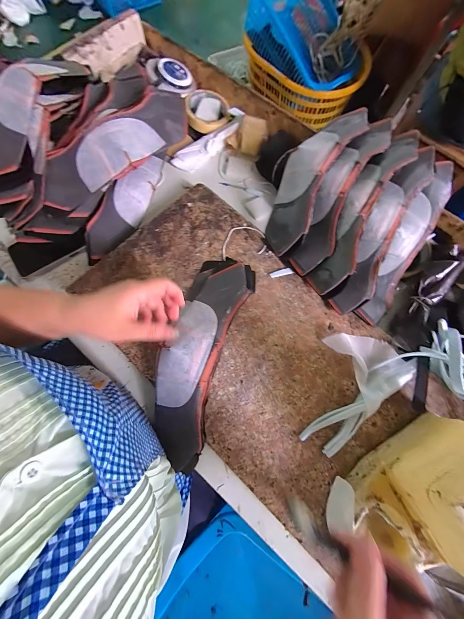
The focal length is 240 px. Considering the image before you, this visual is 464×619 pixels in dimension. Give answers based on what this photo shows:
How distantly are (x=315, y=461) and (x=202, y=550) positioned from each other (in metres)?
0.264

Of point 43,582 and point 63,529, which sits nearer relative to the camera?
point 43,582

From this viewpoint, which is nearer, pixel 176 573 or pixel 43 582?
pixel 43 582

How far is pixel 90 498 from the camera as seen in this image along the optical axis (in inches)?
6.70

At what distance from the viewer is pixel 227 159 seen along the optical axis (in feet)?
1.593

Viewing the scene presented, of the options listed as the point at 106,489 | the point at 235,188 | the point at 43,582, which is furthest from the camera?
the point at 235,188

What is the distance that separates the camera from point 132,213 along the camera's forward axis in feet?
1.376

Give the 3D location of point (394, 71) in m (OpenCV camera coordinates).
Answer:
(0.790, -1.158, 1.147)

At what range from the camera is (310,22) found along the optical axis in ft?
3.879

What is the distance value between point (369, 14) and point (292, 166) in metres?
1.299

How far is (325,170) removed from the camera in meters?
0.359

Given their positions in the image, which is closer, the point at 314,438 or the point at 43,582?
the point at 43,582

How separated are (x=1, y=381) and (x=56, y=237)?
11.82 inches

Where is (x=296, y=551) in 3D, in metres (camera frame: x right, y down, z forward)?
(0.084, 0.317, 0.308)

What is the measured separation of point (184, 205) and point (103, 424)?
357 millimetres

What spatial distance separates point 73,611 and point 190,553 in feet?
1.113

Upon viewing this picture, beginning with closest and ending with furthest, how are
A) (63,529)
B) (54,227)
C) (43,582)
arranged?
(43,582) → (63,529) → (54,227)

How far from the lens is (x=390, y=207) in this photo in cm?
35.8

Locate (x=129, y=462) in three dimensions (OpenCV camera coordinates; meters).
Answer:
(-0.094, 0.140, 0.216)

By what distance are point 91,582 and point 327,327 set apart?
356mm

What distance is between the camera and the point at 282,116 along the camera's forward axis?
0.443 m

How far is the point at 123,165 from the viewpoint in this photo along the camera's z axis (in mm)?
362

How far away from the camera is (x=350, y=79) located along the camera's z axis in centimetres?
102.4
